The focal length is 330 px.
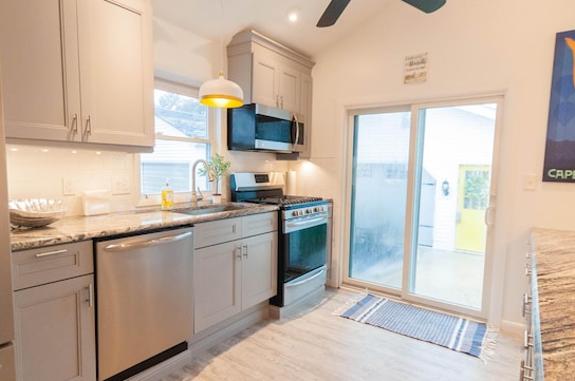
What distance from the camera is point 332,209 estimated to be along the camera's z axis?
12.2ft

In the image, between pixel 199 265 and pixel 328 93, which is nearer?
pixel 199 265

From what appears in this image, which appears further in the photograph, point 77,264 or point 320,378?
point 320,378

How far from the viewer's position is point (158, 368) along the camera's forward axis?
6.92ft

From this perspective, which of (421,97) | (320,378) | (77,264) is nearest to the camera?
(77,264)

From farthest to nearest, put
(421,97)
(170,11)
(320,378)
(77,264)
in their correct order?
(421,97) → (170,11) → (320,378) → (77,264)

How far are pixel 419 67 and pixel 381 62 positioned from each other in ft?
1.28

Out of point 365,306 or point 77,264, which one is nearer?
point 77,264

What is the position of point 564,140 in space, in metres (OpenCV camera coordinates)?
(2.07, -0.37, 2.43)

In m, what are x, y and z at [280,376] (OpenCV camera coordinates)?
(-0.04, 1.22, 2.16)

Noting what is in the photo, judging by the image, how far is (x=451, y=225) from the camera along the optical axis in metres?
3.17

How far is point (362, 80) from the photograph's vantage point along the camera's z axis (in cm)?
347

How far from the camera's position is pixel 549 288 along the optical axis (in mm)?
1117

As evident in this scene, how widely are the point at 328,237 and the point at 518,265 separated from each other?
1761 mm

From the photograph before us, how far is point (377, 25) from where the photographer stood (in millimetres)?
3338

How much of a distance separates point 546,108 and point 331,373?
2536mm

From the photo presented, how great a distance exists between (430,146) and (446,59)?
0.78 m

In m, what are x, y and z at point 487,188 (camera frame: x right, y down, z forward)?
(1.79, -0.02, 2.92)

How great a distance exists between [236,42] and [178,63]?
0.61 m

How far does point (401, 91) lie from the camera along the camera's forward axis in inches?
127

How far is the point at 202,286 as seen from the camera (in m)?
2.34

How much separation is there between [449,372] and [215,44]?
3252mm

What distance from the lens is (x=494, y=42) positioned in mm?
2736
